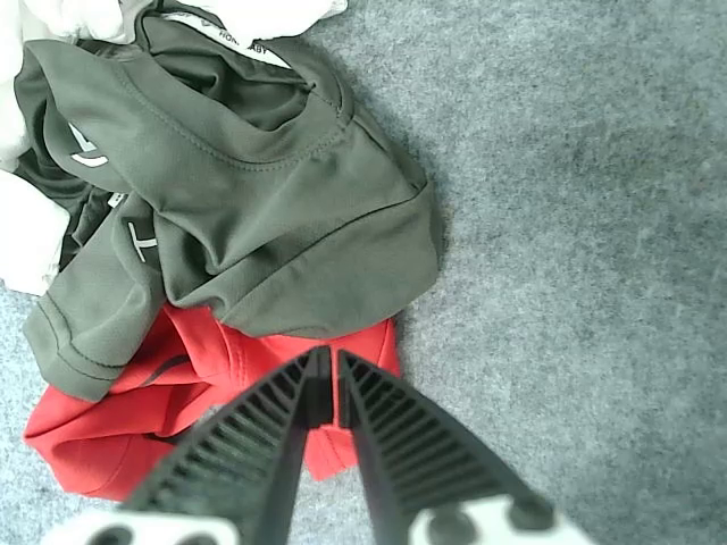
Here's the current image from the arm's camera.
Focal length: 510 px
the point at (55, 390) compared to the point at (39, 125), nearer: the point at (55, 390)
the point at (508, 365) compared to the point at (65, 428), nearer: the point at (65, 428)
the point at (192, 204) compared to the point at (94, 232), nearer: the point at (192, 204)
